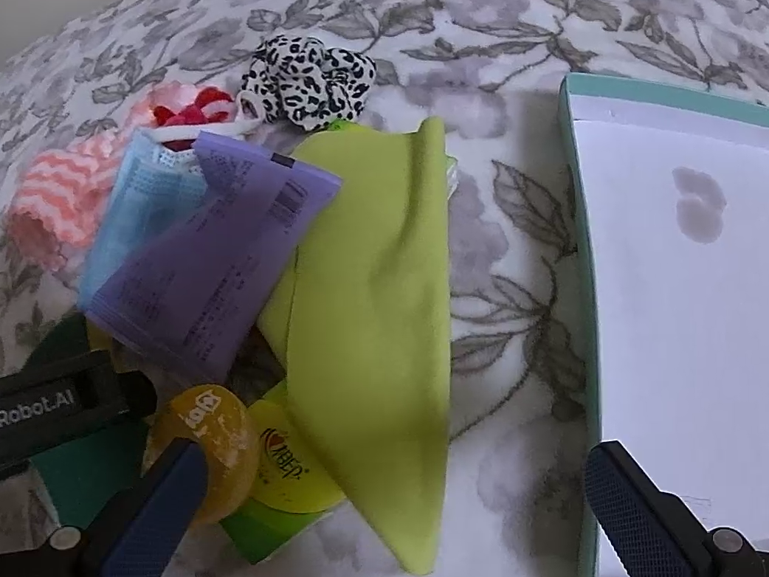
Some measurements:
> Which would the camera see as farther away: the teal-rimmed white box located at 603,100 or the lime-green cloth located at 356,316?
the teal-rimmed white box
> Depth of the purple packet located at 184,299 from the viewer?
14.7 centimeters
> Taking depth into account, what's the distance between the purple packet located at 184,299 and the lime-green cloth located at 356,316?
6.1 centimeters
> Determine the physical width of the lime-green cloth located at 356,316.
5.9 centimeters
